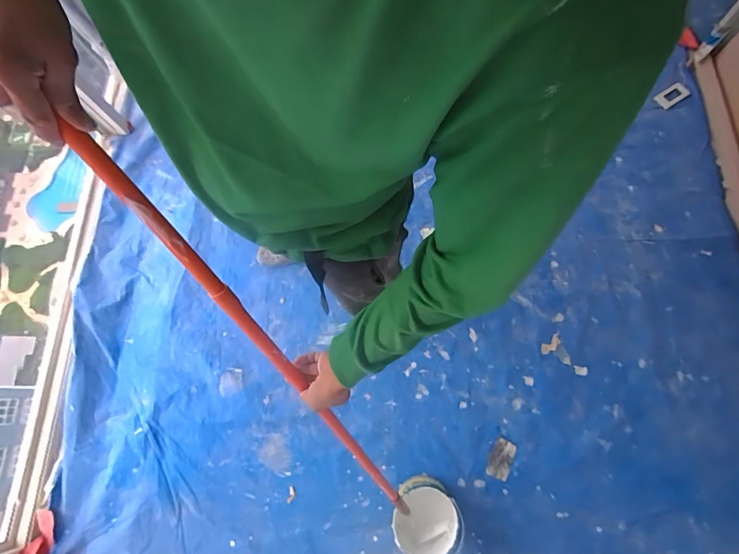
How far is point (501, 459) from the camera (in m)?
1.23
